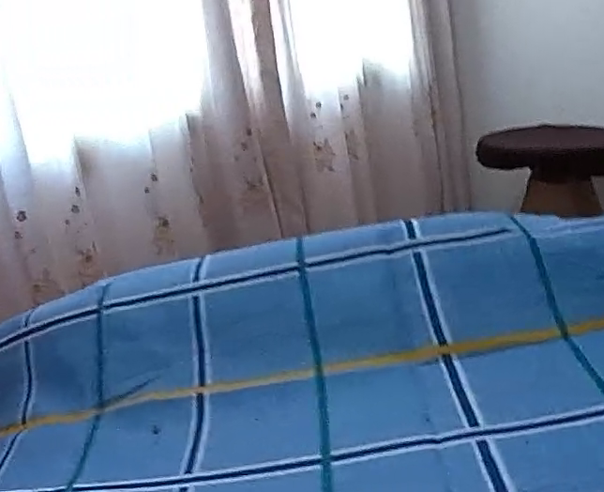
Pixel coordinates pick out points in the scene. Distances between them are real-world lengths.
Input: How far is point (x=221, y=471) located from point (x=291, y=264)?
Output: 6.2 in
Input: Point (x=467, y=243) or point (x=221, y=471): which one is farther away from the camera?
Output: Point (x=467, y=243)
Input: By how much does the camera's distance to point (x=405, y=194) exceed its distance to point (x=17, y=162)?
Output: 46.6 in
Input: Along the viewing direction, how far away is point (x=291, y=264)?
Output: 15.6 in
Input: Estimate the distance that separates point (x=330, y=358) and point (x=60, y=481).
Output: 7.3 in
